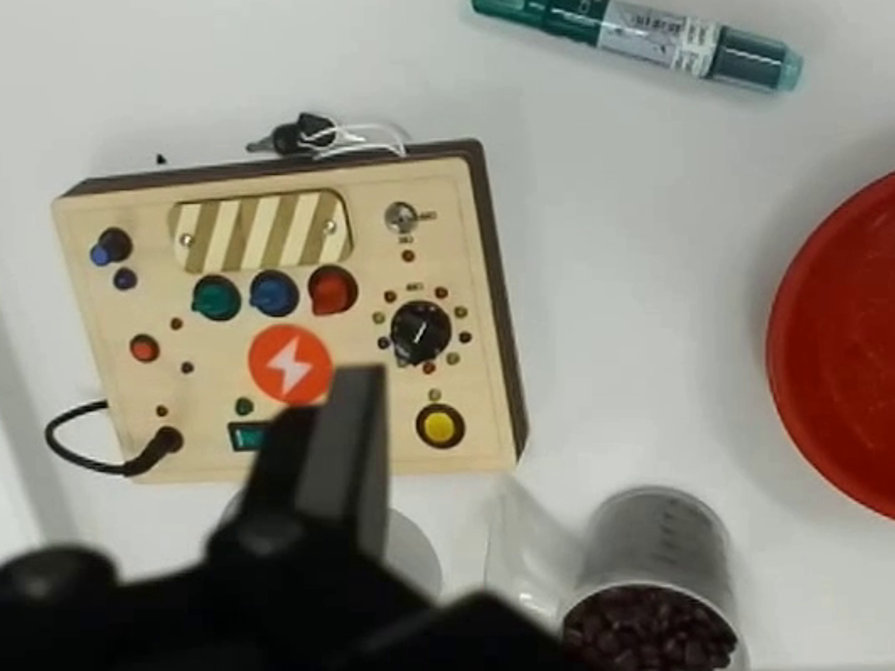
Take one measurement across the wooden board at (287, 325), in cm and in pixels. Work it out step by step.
Physical size ≈ 19.8 cm
Endpoints: (93, 345), (507, 303)
Apparent size = √((507 - 93)² + (345 - 303)²) = 416 px
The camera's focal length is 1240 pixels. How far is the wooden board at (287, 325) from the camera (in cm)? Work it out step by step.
Distance = focal length × physical size / apparent size = 1240 × 19.8 / 416 = 59.0 cm
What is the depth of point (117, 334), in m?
0.575
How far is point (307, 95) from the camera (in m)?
0.542
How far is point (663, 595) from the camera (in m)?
0.513
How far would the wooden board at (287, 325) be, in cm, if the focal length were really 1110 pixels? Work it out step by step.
Distance = focal length × physical size / apparent size = 1110 × 19.8 / 416 = 52.8 cm
